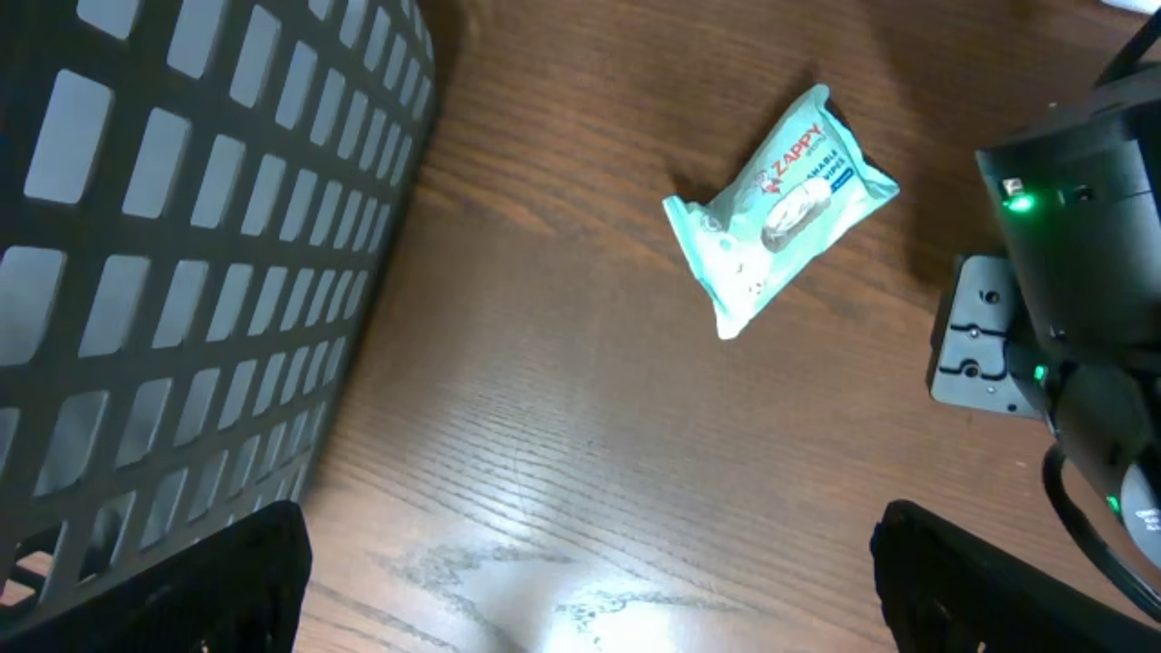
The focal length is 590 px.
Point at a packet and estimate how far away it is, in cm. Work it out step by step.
Position in the image: (808, 189)
Edges: (693, 273), (858, 148)
Span in pixels = √((858 - 693)² + (273 - 148)²) = 207 px
Physical span ≈ 10.4 cm
Distance from the camera = focal length · physical span / span in pixels = 590 · 10.4 / 207 = 29.6 cm
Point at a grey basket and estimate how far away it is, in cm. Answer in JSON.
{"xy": [214, 120], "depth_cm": 15.8}
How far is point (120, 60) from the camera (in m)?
0.122
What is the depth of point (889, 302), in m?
0.334
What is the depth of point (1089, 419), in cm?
16.5
